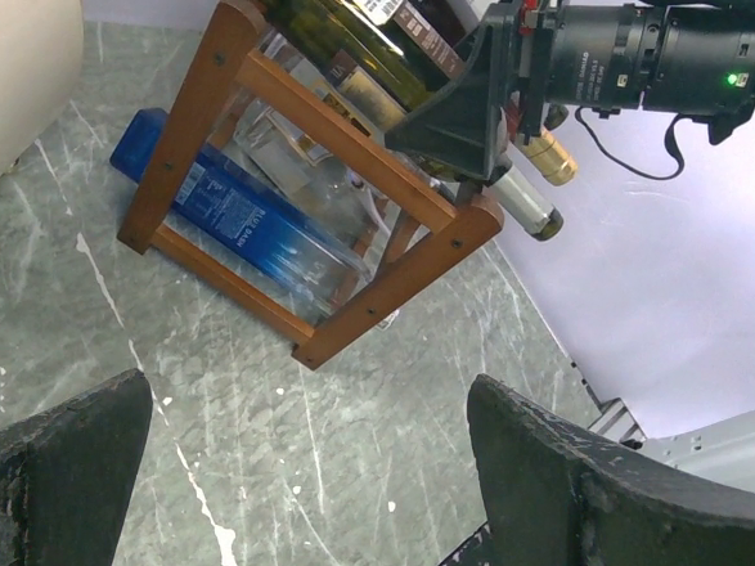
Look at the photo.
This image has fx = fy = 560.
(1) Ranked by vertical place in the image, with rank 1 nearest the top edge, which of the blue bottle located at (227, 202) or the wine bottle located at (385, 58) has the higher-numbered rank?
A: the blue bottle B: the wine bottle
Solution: A
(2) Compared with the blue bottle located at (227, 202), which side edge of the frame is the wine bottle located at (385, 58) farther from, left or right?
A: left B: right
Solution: A
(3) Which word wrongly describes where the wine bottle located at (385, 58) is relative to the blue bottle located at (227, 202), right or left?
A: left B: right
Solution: A
